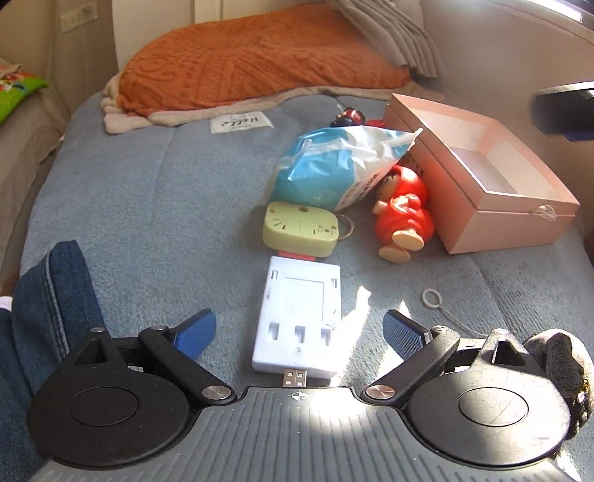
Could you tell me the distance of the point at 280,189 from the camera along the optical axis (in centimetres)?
20.1

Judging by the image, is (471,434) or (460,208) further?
(460,208)

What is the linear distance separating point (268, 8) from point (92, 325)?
80.0cm

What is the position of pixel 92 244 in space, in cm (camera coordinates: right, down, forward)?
(-17.6, 0.0, 19.3)

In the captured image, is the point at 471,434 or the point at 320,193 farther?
the point at 320,193

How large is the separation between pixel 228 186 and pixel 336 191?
0.11 m

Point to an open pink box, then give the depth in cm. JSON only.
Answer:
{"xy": [512, 219], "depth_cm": 18.4}

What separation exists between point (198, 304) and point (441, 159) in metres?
0.23

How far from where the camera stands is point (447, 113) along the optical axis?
11.83 inches

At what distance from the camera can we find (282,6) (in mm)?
545

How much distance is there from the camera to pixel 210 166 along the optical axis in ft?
0.92

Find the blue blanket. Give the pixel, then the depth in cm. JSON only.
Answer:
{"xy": [149, 208], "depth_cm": 22.8}

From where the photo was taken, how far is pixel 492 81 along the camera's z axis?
41.1 centimetres

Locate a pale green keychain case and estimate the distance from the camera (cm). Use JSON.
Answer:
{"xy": [301, 228], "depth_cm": 19.1}

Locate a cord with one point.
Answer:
(431, 297)

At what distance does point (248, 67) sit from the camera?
0.40m

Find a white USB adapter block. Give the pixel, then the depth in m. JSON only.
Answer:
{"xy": [301, 319], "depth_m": 0.151}

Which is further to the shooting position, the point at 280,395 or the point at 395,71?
the point at 395,71

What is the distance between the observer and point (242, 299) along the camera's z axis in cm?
17.6

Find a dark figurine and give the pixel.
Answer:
[351,117]

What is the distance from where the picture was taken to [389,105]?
0.29m

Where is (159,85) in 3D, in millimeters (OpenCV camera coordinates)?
(-228, -264, 363)

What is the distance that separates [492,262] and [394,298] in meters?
0.11
